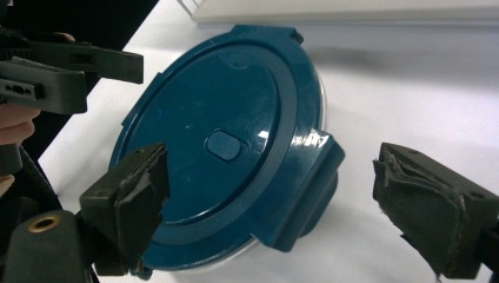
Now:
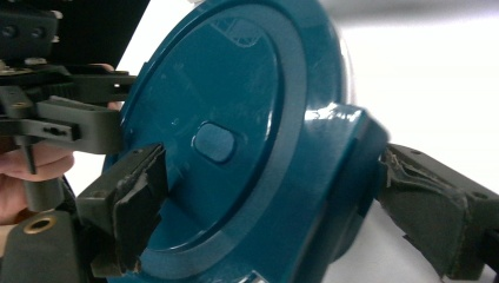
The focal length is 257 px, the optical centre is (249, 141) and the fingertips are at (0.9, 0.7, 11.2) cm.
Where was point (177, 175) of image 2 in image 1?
[186, 168]
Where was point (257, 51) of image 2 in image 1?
[260, 84]
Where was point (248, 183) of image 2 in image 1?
[247, 178]
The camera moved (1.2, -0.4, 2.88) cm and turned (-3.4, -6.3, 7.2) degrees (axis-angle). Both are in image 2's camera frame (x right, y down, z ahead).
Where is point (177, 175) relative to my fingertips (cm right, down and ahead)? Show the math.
In image 1: (186, 168)
Lens distortion: small
Corrected for the turn = (186, 168) rotated by (3.4, 6.3, -7.2) degrees = (218, 158)
Disparity in x = 218 − 177 = 41 px
Pixels from centre = 218 − 249 = -31 px
Depth = (focal length × move right − pixels from centre × move ahead) ÷ disparity = (257 × 1.2 − (-31) × 2.88) ÷ 41 = (308.4 − (-89.28)) ÷ 41 = 397.68 ÷ 41 = 9.7 cm
Right of the camera = (x − centre x) × depth ÷ focal length = (177 − 249) × 9.7 ÷ 257 = -2.7 cm
Down from the camera = (y − centre y) × depth ÷ focal length = (175 − 141) × 9.7 ÷ 257 = 1.3 cm
Offset = (right, down, depth) − fingertips = (-2.7, 1.3, 9.7) − (0.9, 0.7, 11.2) = (-3.6, 0.6, -1.5) cm
Would the fingertips close on that exact spot? maybe
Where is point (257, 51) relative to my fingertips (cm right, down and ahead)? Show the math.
In image 1: (260, 84)
Lens distortion: small
Corrected for the turn = (260, 84) rotated by (3.4, 6.3, -7.2) degrees = (280, 64)
Disparity in x = 280 − 257 = 23 px
Pixels from centre = 280 − 249 = 31 px
Depth = (focal length × move right − pixels from centre × move ahead) ÷ disparity = (257 × 1.2 − 31 × 2.88) ÷ 23 = (308.4 − 89.28) ÷ 23 = 219.12 ÷ 23 = 9.5 cm
Right of the camera = (x − centre x) × depth ÷ focal length = (257 − 249) × 9.5 ÷ 257 = 0.3 cm
Down from the camera = (y − centre y) × depth ÷ focal length = (51 − 141) × 9.5 ÷ 257 = -3.3 cm
Offset = (right, down, depth) − fingertips = (0.3, -3.3, 9.5) − (0.9, 0.7, 11.2) = (-0.6, -4.0, -1.7) cm
Would the fingertips close on that exact spot? no
